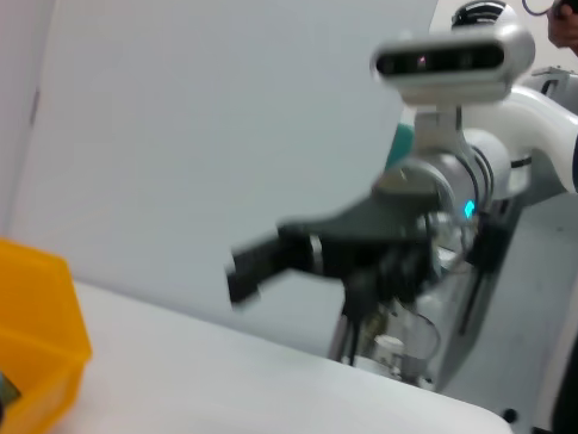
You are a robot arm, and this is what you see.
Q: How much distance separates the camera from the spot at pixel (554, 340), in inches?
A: Somewhere near 79.0 in.
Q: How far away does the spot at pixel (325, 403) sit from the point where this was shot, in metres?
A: It's 0.691 m away.
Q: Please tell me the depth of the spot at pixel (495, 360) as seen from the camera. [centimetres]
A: 202.6 cm or so.
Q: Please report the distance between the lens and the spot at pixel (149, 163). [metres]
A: Looks like 0.816 m.
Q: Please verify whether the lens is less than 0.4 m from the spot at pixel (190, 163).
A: no
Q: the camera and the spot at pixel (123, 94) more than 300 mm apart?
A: yes
